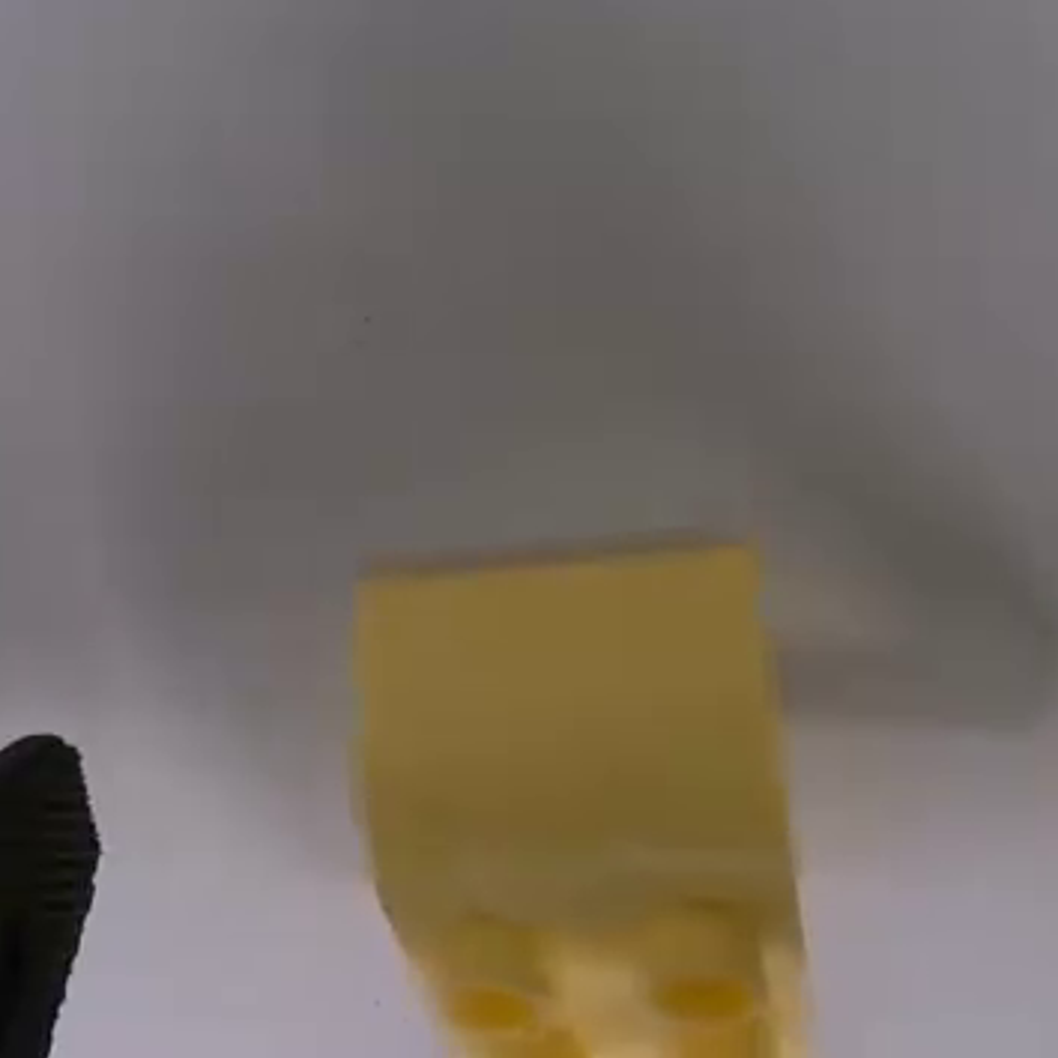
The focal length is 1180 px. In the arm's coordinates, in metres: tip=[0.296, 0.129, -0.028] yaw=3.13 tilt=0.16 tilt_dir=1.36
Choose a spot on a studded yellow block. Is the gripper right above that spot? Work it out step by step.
Studded yellow block: pixel (581, 742)
Where the gripper would land: (615, 796)
Offset right in the picture ≈ -0.002 m
Offset up in the picture ≈ 0.011 m
Picture right, in the arm's axes = (cos(yaw), sin(yaw)) = (cos(3.13), sin(3.13)) = (-1.000, 0.012)
Picture up, in the arm's axes = (-sin(yaw), cos(yaw)) = (-0.012, -1.000)
Move = offset right × picture right + offset up × picture up = -0.002 × (-1.000, 0.012) + 0.011 × (-0.012, -1.000) = (0.002, -0.011) m
Target = tip + move = (0.296, 0.129) + (0.002, -0.011) = (0.298, 0.118) m
Distance to move = √(0.002² + (-0.011)²) = 0.011 m
Lined up (within 0.02 m)? 0.011 < 0.02, so yes
